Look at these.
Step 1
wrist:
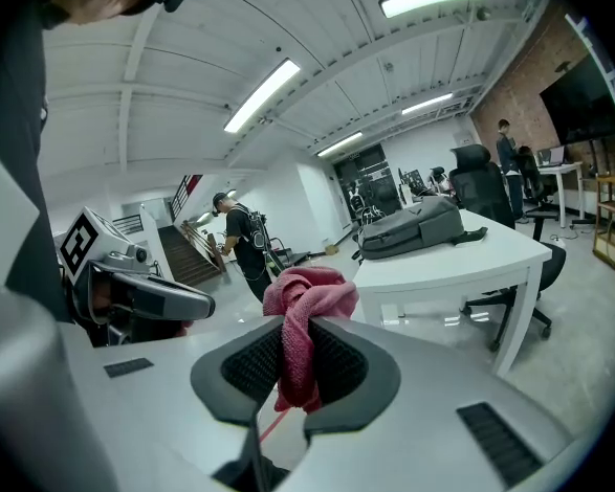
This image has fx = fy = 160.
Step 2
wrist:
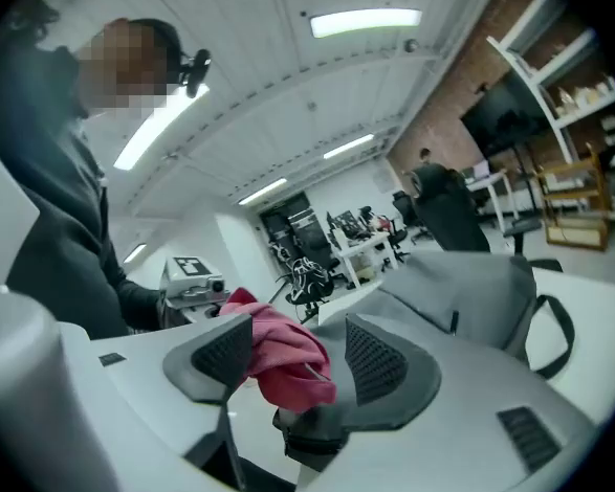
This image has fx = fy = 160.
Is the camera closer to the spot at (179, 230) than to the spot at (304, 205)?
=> Yes.
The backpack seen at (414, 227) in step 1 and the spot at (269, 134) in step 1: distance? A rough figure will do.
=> About 11 ft.
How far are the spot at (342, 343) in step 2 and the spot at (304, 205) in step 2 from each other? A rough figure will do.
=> About 16 ft.
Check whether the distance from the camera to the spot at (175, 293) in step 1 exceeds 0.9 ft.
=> No.
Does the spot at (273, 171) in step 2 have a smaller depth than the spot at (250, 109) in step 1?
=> No.
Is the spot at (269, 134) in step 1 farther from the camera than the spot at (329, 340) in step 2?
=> Yes.
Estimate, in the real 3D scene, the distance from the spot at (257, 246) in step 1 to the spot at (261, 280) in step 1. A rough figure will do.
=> About 1 ft.
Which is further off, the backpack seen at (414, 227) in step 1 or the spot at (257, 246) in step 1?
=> The spot at (257, 246) in step 1.
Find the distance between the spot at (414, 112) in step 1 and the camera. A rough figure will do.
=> About 9 ft.
